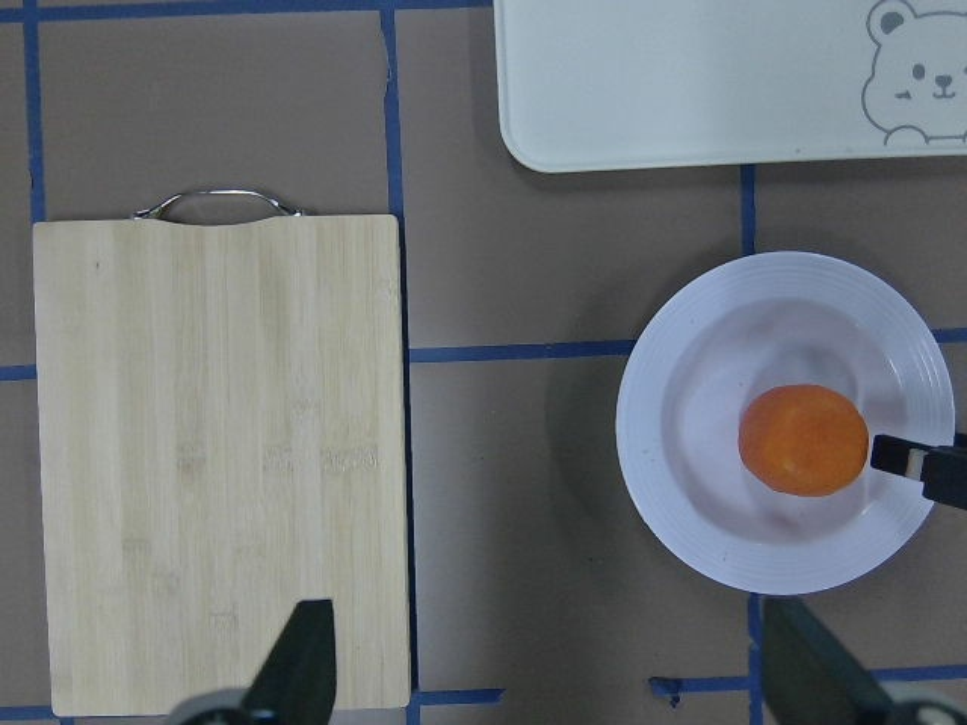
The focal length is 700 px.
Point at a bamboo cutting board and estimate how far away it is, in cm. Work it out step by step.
Location: (219, 363)
Opposite edges: (216, 227), (227, 686)
Apparent size = sqrt((227 - 216)^2 + (686 - 227)^2) = 459 px
True size: about 31.1 cm
Distance = focal length * true size / apparent size = 700 * 31.1 / 459 = 47.4 cm
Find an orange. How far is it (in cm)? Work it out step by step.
Location: (804, 437)
Opposite edges: (803, 385), (803, 496)
Apparent size = 496 - 385 = 111 px
True size: about 6.7 cm
Distance = focal length * true size / apparent size = 700 * 6.7 / 111 = 42.3 cm
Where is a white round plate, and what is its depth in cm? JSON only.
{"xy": [780, 317], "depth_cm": 46.7}
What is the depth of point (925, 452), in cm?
39.3
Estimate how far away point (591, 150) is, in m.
0.478
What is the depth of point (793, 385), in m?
0.451
